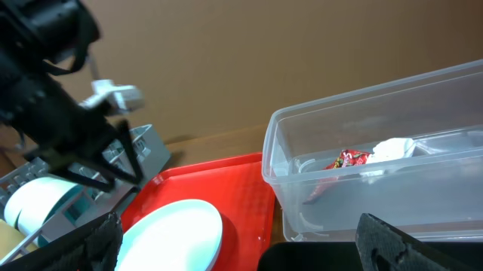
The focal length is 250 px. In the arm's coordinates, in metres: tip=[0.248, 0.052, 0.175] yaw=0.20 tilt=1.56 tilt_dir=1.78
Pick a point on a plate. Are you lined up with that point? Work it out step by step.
Plate: at (171, 242)
Going straight down, the gripper lands: below the picture
Error right in the picture ≈ -0.171 m
Error up in the picture ≈ 0.188 m
Picture right, in the arm's axes = (cos(yaw), sin(yaw)) = (cos(0.20), sin(0.20)) = (0.980, 0.199)
Picture up, in the arm's axes = (-sin(yaw), cos(yaw)) = (-0.199, 0.980)
Move = error right × picture right + error up × picture up = -0.171 × (0.980, 0.199) + 0.188 × (-0.199, 0.980) = (-0.205, 0.150) m
New position = tip + move = (0.248, 0.052) + (-0.205, 0.150) = (0.043, 0.202) m
Length of the move = √((-0.205)² + 0.150²) = 0.254 m
Lined up (within 0.02 m)? 0.254 ≥ 0.02, so no
